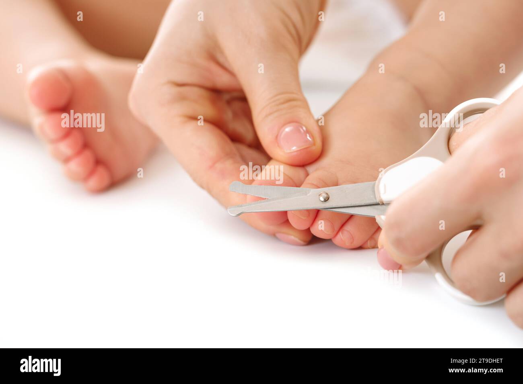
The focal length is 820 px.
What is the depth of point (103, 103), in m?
0.387
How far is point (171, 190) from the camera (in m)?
0.344
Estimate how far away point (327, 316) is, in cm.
25.0
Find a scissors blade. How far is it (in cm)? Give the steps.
Position in the image: (314, 200)
Edges: (227, 209), (374, 193)
Span in pixels = sqrt((374 - 227)**2 + (209 - 193)**2) = 148 px
Actual span ~ 4.7 cm
Depth = focal length * actual span / span in pixels = 820 * 4.7 / 148 = 26.0 cm
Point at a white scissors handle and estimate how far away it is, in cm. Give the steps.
Position in the image: (423, 168)
Edges: (443, 289), (458, 105)
Span in pixels = sqrt((458 - 443)**2 + (289 - 105)**2) = 185 px
Actual span ~ 5.7 cm
Depth = focal length * actual span / span in pixels = 820 * 5.7 / 185 = 25.3 cm
